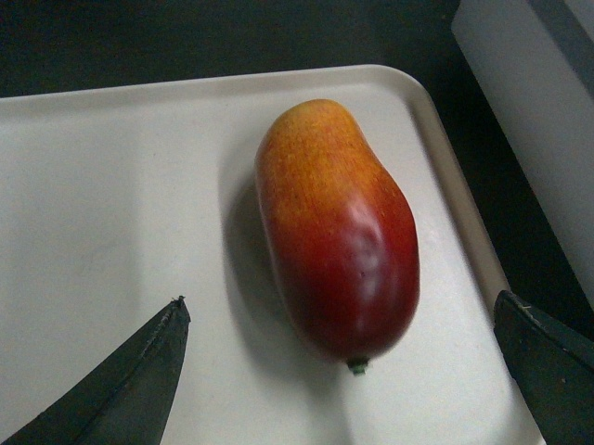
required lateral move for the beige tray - Left
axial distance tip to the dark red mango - 3.3 cm
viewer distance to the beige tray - 18.7 cm
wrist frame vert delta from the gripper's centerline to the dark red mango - Up by 0.7 cm
